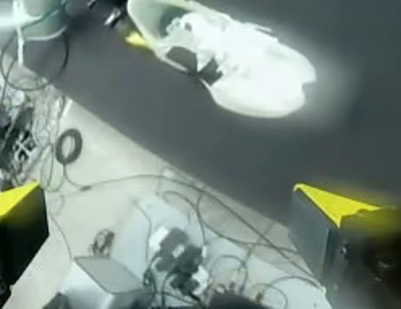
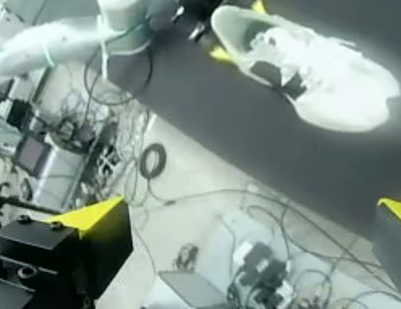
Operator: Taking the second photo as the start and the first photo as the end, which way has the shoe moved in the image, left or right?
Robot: left
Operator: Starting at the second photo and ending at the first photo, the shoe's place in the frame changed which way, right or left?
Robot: left
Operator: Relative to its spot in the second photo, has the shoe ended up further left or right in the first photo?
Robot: left
